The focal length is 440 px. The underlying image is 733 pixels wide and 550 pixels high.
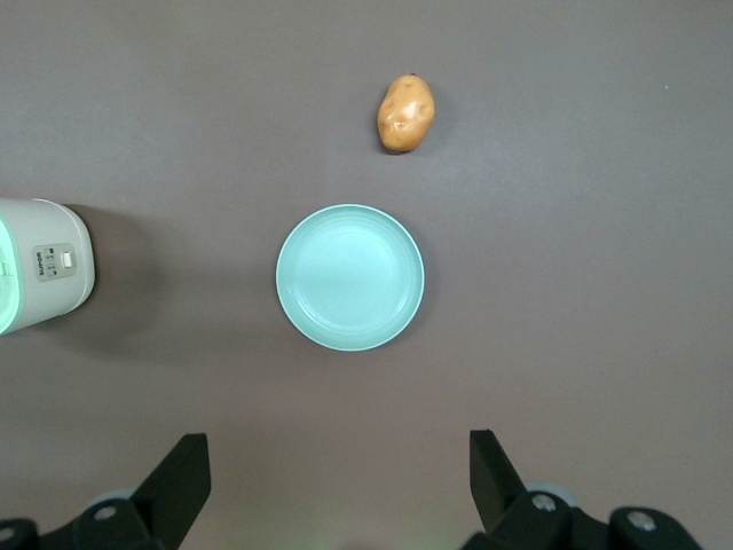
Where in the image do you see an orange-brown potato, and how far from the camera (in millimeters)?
(406, 111), 530 millimeters

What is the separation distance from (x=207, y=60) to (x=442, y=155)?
0.34 metres

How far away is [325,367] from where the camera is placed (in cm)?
63.2

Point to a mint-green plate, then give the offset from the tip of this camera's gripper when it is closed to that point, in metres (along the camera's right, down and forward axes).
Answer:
(349, 276), offset (-0.020, -0.052, 0.448)

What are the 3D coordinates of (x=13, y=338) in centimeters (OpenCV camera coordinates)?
(-52.8, 9.3, 64.4)

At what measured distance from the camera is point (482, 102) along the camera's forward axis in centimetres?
57.2

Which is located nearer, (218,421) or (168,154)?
(168,154)

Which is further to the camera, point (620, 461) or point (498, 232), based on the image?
point (620, 461)

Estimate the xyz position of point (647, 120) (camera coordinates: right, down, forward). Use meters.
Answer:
(0.358, -0.201, 0.568)

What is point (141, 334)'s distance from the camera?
63.6 centimetres

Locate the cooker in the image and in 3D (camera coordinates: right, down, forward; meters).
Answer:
[40,281], at (-0.387, 0.006, 0.511)

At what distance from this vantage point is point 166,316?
0.63m

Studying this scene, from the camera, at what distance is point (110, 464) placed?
0.67m

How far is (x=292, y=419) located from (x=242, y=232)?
0.922 ft

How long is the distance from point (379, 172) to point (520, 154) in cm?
18.7

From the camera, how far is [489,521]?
116 mm

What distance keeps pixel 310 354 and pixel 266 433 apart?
141 mm

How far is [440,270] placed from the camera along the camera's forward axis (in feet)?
1.99

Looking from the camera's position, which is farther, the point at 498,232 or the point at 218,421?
the point at 218,421

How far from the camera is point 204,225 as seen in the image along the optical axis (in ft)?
2.00
